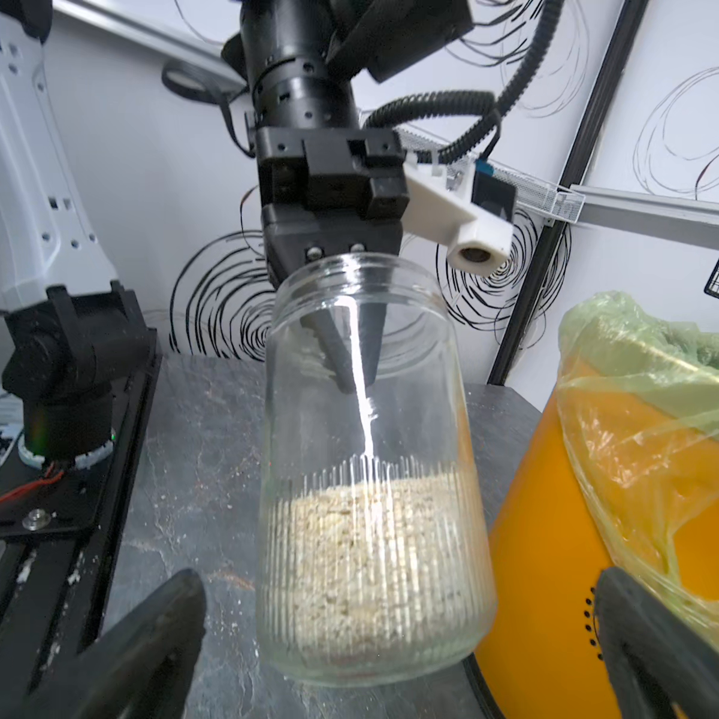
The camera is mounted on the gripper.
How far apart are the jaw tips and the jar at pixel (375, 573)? Around 1.7 cm
